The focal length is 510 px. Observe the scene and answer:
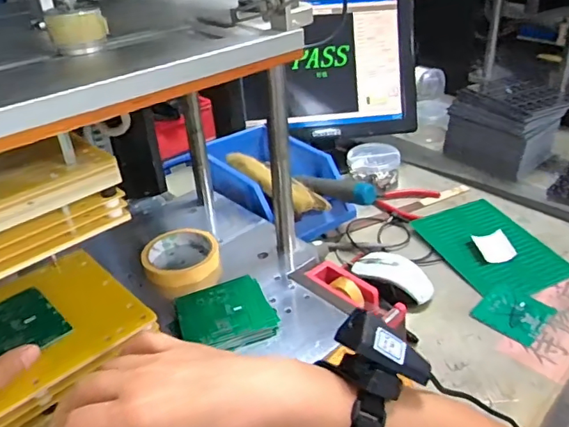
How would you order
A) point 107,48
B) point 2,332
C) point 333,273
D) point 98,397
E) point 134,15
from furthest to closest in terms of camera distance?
point 333,273 → point 134,15 → point 2,332 → point 107,48 → point 98,397

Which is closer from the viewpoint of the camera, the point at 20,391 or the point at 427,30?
the point at 20,391

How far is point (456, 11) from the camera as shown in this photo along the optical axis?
48.05 inches

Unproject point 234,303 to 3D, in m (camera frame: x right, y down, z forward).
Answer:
(-0.053, 0.097, 0.564)

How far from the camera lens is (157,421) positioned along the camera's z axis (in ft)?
1.048

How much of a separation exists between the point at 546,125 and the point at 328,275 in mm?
594

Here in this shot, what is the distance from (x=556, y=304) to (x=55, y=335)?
23.34 inches

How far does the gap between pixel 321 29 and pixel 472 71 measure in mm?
488

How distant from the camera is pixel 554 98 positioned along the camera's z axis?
102.0 cm

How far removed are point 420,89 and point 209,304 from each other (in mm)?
894

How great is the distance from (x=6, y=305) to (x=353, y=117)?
0.679 metres

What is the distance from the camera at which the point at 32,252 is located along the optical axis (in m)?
0.363

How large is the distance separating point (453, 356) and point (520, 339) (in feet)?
0.301

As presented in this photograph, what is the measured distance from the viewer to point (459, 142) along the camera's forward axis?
101.2cm

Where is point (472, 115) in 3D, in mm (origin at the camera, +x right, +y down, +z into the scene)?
(367, -191, 964)

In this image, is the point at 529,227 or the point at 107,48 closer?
the point at 107,48

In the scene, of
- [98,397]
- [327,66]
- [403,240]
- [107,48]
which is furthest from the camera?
[327,66]

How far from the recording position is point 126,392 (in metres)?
0.328

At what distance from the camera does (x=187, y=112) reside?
691 mm

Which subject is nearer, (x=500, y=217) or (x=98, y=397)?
(x=98, y=397)

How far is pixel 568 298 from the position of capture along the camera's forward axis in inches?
26.33

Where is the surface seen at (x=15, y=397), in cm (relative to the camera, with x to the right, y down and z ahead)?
(-19.7, 13.4, 39.6)

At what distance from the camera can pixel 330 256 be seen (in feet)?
2.488
